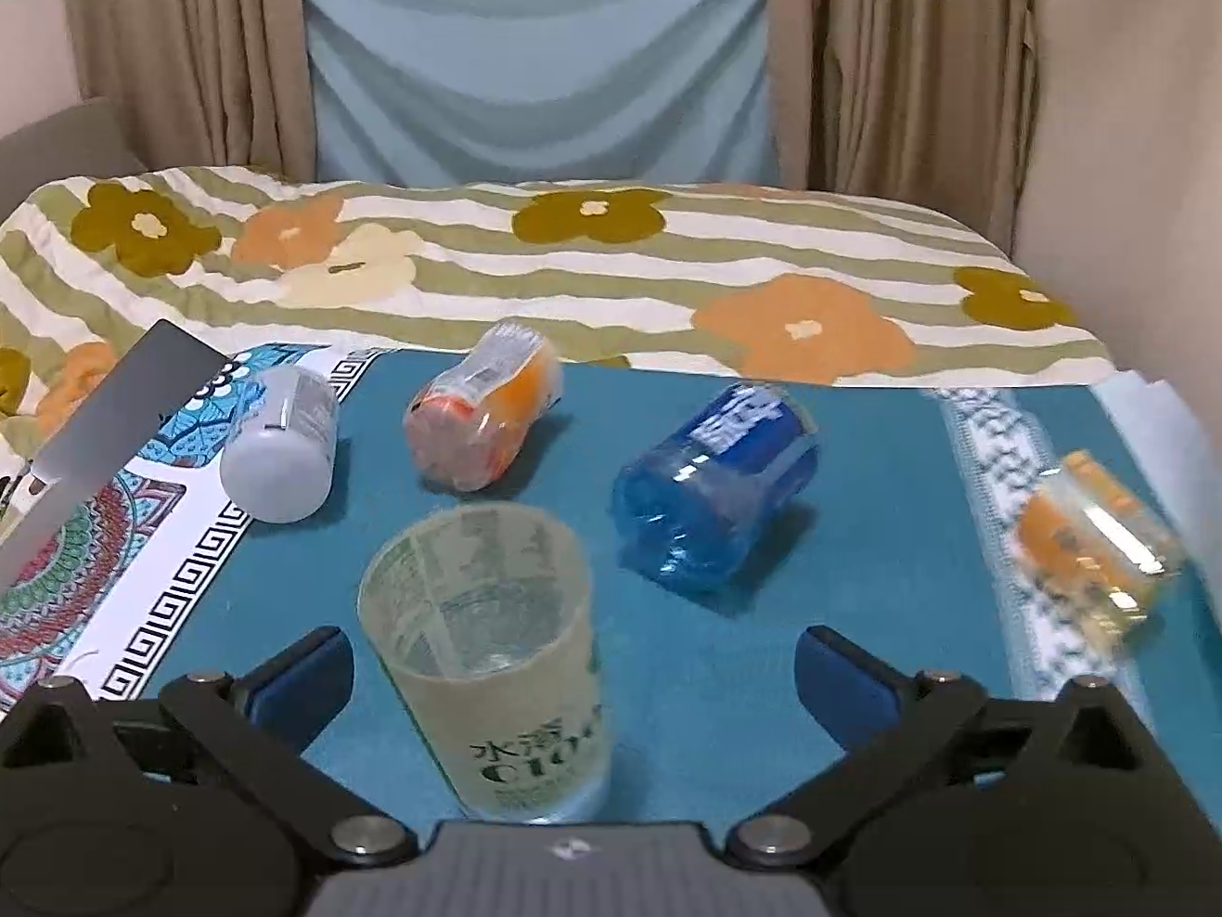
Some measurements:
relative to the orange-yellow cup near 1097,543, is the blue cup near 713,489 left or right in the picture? left
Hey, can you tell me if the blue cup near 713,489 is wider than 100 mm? nope
